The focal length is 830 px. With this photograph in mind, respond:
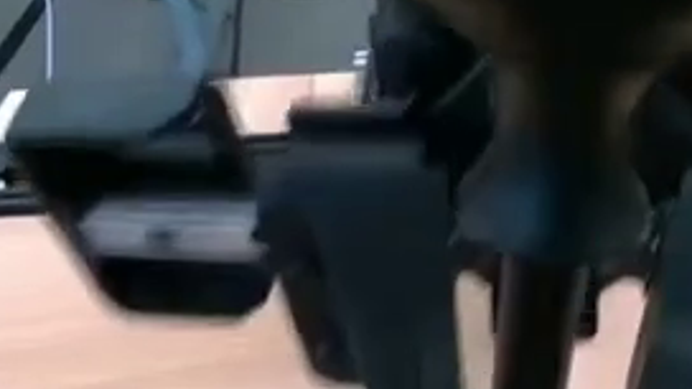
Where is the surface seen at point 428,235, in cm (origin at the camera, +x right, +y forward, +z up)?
(1.2, 12.1, -0.6)

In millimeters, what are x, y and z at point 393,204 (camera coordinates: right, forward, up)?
(7, 123, -2)

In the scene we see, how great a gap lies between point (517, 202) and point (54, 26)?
9.531ft

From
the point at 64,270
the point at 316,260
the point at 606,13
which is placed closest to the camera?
the point at 606,13

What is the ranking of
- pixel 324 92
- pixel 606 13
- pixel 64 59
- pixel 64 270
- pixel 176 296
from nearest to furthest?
pixel 606 13, pixel 176 296, pixel 64 270, pixel 324 92, pixel 64 59

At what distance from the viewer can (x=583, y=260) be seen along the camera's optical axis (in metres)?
0.062

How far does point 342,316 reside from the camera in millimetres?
121

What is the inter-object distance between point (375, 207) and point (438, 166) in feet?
0.040

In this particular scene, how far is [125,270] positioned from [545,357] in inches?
4.49

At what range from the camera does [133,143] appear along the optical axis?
140 mm

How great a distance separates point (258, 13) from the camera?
2.663 meters

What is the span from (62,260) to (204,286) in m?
0.236

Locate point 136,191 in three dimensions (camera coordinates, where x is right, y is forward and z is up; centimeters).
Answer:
(-3.7, 15.1, 0.0)

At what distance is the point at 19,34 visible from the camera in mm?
2770

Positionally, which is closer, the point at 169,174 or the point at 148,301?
the point at 169,174

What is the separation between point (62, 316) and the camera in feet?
1.168

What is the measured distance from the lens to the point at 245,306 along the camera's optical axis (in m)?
0.175

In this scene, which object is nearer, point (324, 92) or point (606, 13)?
point (606, 13)

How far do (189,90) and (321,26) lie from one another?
2466mm

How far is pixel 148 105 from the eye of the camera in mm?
142

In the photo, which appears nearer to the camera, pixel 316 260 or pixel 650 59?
pixel 650 59

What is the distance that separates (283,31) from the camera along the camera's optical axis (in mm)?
2560

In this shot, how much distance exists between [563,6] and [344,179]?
75 mm
